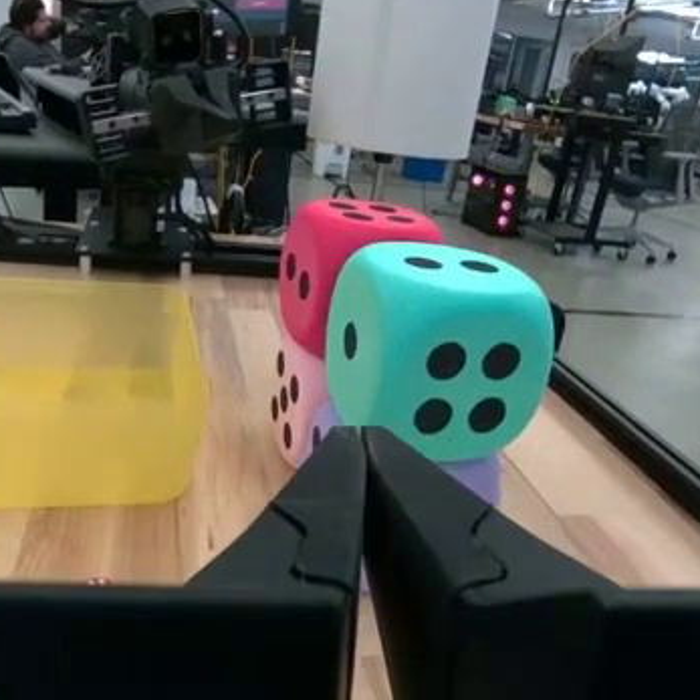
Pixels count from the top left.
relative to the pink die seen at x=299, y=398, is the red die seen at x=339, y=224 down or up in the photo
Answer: up
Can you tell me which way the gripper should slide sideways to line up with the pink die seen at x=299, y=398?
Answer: left
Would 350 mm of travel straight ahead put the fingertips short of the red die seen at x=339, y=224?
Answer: nope
